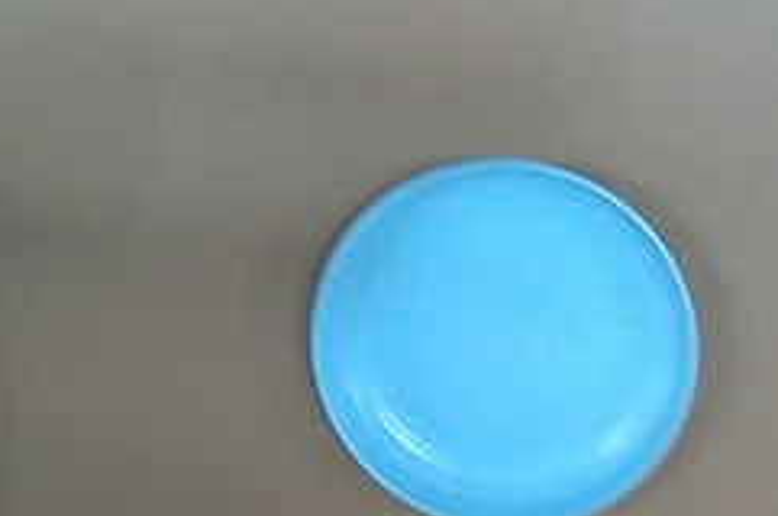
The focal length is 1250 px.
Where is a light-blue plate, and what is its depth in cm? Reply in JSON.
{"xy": [505, 317], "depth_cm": 65.6}
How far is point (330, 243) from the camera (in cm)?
66.2
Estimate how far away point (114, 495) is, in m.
0.692
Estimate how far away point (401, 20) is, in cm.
64.0
